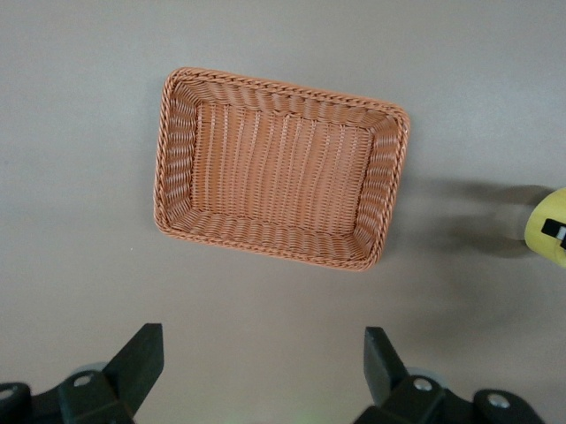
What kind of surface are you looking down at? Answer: A plain, smooth grey surface.
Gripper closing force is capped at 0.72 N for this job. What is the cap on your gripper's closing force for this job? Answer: My gripper's closing force is capped at 0.72 N.
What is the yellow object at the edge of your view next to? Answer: The yellow object is to the right of the woven basket.
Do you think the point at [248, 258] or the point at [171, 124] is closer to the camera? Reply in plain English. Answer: Of the two, the point at [248, 258] and the point at [171, 124], the one nearest the camera is the point at [171, 124].
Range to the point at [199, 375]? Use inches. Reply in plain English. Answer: The point at [199, 375] sits 25.0 inches from the camera.
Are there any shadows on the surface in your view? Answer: Yes, there are soft shadows, with the darkest one beside the yellow object on the right.
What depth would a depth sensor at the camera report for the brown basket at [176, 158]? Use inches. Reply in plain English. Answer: The distance between the lens and the brown basket at [176, 158] is 20.3 inches.
